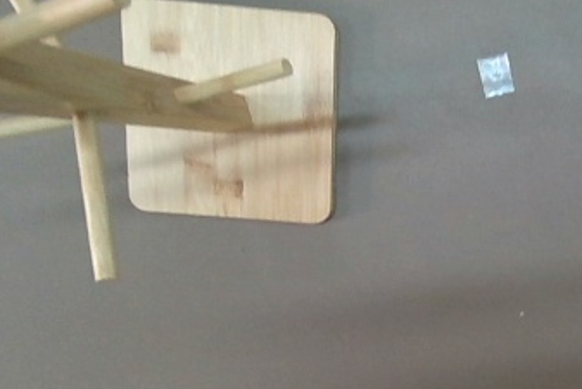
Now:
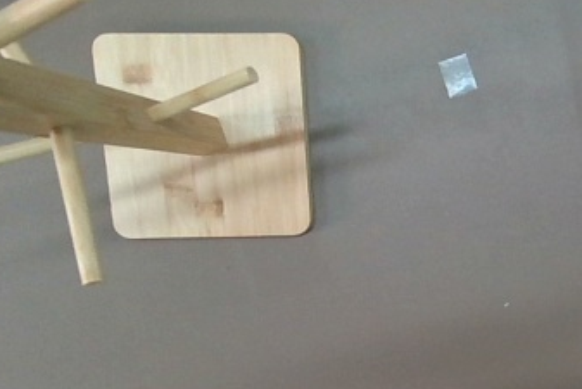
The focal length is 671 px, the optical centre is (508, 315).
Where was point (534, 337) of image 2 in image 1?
[547, 350]
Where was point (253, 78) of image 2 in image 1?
[286, 70]
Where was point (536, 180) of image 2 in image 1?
[565, 191]
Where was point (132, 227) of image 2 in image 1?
[147, 199]
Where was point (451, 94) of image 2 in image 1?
[487, 94]
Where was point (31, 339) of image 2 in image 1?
[37, 303]
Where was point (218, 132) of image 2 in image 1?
[244, 111]
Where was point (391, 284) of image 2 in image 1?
[407, 282]
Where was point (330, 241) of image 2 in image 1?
[349, 232]
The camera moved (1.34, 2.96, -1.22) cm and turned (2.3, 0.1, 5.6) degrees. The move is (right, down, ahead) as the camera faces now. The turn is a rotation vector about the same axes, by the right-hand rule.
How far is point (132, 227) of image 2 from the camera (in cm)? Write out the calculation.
Match in image 1: (147, 199)
Lens distortion: small
Corrected for the turn = (147, 199) rotated by (-2.3, -0.1, -5.6) degrees = (139, 262)
Parallax in y = 262 - 227 = 35 px
Pixels from centre = 262 - 315 = -53 px
Depth = (focal length × move down - pixels from centre × move ahead) / parallax = (671 × 2.96 - (-53) × (-1.22)) / 35 = (1986.16 - 64.66) / 35 = 1921.5 / 35 = 54.9 cm
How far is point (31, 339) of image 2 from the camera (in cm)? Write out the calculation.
Match in image 1: (37, 303)
Lens distortion: small
Corrected for the turn = (37, 303) rotated by (-2.3, -0.1, -5.6) degrees = (37, 376)
Parallax in y = 376 - 339 = 37 px
Pixels from centre = 376 - 315 = 61 px
Depth = (focal length × move down - pixels from centre × move ahead) / parallax = (671 × 2.96 - 61 × (-1.22)) / 37 = (1986.16 - (-74.42)) / 37 = 2060.58 / 37 = 55.7 cm
